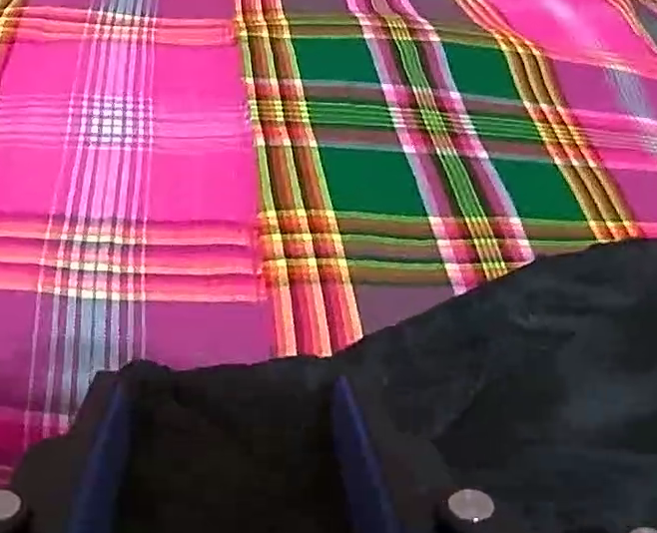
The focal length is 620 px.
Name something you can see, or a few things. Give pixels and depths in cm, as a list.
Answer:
- smooth pink-and-green plaid sheet (56, 104): 21.4 cm

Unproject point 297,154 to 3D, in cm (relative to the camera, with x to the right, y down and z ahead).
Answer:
(-1.1, -4.1, 22.5)

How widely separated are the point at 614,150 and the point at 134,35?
0.769 ft

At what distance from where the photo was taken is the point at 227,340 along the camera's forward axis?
0.567 ft

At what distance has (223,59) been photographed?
252mm

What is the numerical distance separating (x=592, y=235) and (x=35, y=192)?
0.697ft

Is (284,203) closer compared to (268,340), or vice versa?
(268,340)

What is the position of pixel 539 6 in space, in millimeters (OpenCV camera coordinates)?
(140, -161, 352)

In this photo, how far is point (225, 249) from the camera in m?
0.19

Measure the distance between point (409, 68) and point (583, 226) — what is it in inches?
4.17

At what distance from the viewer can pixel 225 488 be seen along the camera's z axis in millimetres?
111

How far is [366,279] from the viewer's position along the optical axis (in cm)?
19.8

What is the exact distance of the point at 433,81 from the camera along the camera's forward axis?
0.891ft

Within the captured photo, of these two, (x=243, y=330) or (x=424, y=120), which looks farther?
(x=424, y=120)

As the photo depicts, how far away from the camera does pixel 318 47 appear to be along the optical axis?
0.27 meters

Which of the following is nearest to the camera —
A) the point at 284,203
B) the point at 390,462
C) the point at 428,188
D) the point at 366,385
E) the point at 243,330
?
the point at 390,462

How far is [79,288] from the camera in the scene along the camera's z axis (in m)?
0.17
